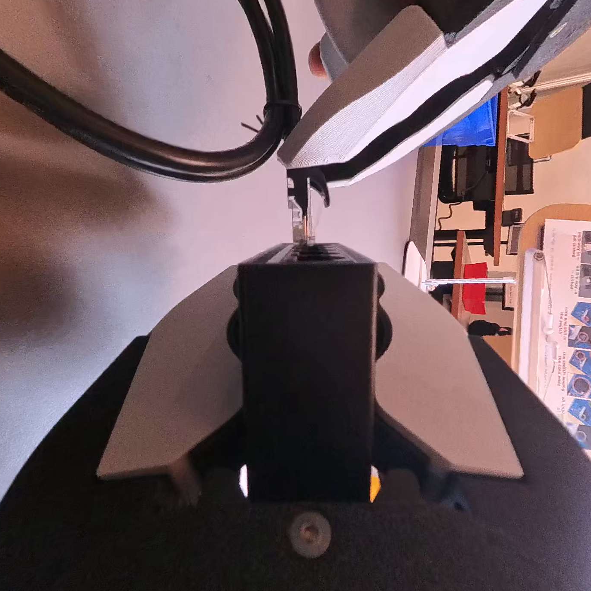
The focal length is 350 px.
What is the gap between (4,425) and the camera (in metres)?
0.10

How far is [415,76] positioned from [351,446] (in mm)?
96

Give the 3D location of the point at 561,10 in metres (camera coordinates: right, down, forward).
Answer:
(0.086, -0.092, 0.106)

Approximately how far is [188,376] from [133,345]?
0.02 m

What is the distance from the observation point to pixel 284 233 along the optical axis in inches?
8.30

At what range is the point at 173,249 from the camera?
5.56 inches

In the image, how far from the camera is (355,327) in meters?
0.06

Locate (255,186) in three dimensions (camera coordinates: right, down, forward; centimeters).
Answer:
(-2.0, -5.8, 18.4)

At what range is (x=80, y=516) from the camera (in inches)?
2.25

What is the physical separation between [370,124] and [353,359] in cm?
7.8

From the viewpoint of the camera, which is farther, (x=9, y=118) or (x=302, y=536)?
(x=9, y=118)

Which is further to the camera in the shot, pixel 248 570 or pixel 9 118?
pixel 9 118

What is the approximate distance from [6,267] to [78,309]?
0.072 ft

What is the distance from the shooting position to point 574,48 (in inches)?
152.27

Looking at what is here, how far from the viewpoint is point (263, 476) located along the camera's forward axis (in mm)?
65

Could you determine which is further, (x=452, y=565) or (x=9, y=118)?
(x=9, y=118)

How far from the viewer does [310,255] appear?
0.248 ft

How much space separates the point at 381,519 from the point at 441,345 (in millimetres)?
49

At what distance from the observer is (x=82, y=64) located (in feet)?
0.36

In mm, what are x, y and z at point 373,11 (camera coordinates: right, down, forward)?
(23, -85, 101)

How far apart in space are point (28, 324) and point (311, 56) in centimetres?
14.9
